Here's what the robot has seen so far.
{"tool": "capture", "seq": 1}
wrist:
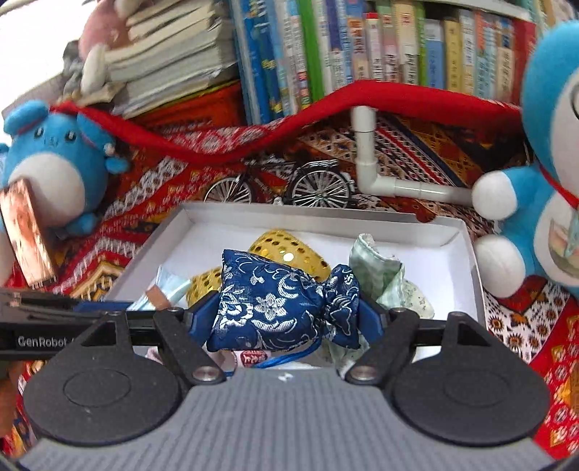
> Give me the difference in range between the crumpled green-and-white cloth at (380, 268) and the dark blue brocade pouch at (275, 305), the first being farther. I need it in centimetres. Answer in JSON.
{"answer_cm": 3.2}
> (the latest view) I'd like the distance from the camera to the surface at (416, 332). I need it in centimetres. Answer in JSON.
{"answer_cm": 7.9}
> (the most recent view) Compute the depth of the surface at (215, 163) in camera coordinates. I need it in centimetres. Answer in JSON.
{"answer_cm": 32.4}
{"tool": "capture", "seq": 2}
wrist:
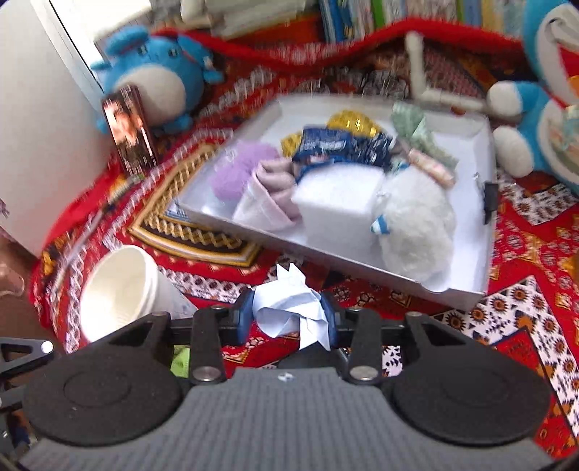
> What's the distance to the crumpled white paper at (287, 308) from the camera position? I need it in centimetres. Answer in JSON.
{"answer_cm": 12.4}
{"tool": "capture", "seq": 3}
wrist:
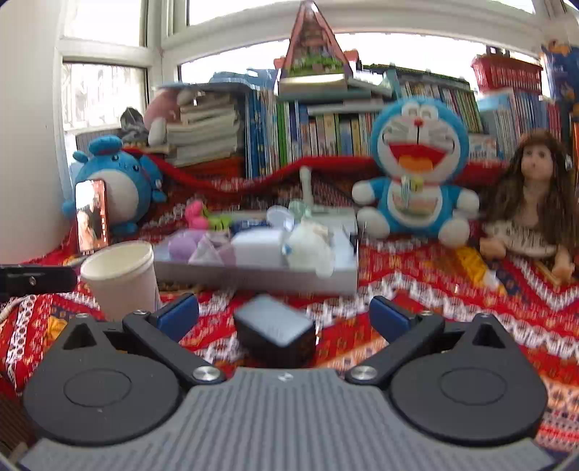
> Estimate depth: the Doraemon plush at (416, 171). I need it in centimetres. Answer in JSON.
{"answer_cm": 38.6}
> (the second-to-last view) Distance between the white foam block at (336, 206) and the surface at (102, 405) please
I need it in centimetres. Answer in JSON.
{"answer_cm": 18.1}
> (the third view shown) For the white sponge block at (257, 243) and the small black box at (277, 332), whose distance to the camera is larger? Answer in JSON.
{"answer": "white sponge block"}
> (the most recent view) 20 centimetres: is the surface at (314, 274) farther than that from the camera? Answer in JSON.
{"answer": true}
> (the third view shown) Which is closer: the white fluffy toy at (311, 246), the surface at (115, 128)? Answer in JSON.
{"answer": "white fluffy toy at (311, 246)"}
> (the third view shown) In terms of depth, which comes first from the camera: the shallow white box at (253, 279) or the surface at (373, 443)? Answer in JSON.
{"answer": "surface at (373, 443)"}
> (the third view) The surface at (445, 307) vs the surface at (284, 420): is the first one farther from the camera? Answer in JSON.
{"answer": true}
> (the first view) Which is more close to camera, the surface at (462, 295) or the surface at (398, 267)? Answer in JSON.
{"answer": "surface at (398, 267)"}
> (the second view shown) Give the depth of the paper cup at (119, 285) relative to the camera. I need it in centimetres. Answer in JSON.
{"answer_cm": 18.1}
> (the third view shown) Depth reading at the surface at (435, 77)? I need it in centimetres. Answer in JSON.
{"answer_cm": 50.8}
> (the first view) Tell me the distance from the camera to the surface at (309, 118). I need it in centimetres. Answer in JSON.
{"answer_cm": 26.4}
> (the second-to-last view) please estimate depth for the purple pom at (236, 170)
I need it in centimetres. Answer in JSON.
{"answer_cm": 27.2}
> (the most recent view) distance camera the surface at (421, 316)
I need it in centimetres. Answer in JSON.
{"answer_cm": 8.6}
